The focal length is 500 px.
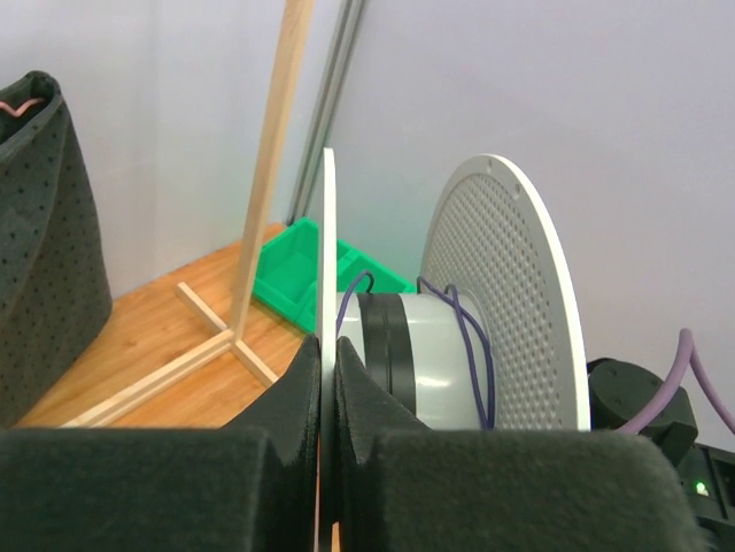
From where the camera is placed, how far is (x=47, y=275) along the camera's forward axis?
0.499 m

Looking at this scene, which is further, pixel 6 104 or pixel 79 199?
pixel 79 199

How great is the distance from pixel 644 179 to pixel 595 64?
16.0 cm

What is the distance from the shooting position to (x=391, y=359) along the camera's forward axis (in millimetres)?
178

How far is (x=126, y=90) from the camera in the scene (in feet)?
1.850

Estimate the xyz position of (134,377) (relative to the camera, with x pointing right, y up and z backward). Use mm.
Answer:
(-330, -144, -676)

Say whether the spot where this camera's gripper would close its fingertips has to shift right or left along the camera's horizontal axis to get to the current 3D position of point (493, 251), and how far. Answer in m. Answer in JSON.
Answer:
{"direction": "right", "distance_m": 0.056}

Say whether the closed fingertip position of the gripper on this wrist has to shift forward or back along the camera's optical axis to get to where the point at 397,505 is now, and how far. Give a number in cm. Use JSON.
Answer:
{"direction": "back", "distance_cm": 11.6}

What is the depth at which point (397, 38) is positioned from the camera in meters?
0.771

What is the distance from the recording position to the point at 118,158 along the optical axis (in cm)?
61.2

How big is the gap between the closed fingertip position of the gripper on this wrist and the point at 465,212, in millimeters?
90

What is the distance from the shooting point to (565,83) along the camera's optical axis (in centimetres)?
66.9

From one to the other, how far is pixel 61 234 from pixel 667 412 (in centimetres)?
55.9

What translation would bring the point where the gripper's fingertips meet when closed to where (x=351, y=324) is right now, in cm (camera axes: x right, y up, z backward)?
(0.6, 0.2, -3.4)

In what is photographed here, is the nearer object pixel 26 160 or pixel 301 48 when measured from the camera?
pixel 26 160

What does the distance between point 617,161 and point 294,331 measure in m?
0.534

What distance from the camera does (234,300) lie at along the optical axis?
2.280 feet

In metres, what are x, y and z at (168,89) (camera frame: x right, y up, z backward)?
(-0.253, 0.237, -0.612)

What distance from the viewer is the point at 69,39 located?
0.478 metres

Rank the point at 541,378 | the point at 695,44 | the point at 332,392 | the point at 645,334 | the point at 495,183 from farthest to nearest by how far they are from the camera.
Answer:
1. the point at 645,334
2. the point at 695,44
3. the point at 495,183
4. the point at 541,378
5. the point at 332,392

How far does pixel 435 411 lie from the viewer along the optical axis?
0.174 m

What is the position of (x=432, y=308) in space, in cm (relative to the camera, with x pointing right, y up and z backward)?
(2.5, -1.3, -19.5)

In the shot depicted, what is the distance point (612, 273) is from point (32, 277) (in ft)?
2.415

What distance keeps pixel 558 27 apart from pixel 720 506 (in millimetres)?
556

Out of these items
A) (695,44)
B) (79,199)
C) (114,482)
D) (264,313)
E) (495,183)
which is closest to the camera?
(114,482)

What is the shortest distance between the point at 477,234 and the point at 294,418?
0.130 meters

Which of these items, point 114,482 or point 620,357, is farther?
point 620,357
